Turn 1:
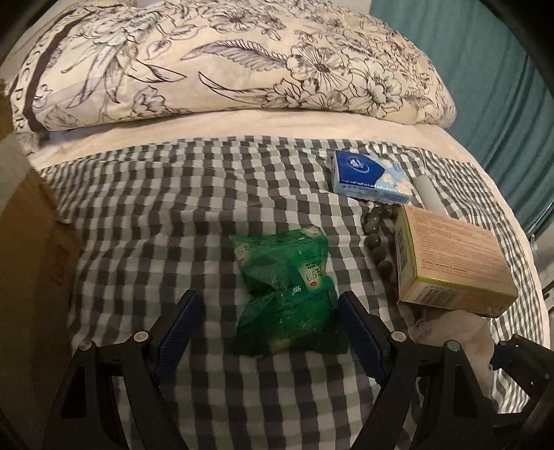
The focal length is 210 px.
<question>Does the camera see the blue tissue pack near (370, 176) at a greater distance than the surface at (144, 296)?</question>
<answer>yes</answer>
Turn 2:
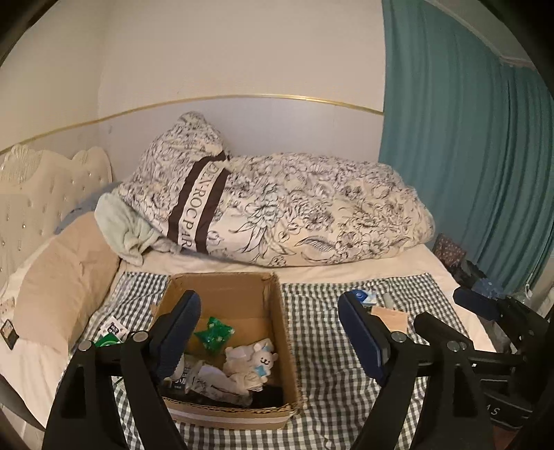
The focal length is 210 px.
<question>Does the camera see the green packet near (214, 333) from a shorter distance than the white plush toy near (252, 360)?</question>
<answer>no</answer>
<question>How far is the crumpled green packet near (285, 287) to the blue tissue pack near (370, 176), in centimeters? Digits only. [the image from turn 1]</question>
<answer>12.5</answer>
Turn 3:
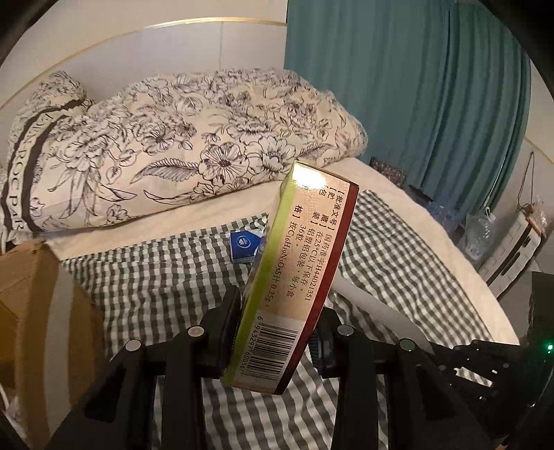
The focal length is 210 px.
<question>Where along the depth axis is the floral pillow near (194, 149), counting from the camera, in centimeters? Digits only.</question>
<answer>37.5</answer>
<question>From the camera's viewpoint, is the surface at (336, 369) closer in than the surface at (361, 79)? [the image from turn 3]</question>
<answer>yes</answer>
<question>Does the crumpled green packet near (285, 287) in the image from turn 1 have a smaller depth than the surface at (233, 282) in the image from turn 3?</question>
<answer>yes</answer>
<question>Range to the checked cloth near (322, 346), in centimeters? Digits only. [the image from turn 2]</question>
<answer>43.7</answer>
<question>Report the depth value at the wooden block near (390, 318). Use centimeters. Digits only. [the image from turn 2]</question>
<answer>43.7</answer>
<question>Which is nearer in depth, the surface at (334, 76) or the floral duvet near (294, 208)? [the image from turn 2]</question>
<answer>floral duvet near (294, 208)</answer>
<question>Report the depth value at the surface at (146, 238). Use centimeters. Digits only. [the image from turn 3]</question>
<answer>34.5</answer>
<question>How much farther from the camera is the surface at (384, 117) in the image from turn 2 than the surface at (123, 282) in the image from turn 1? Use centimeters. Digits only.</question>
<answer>96.6</answer>
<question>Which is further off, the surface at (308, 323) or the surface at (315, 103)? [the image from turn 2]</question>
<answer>surface at (315, 103)</answer>
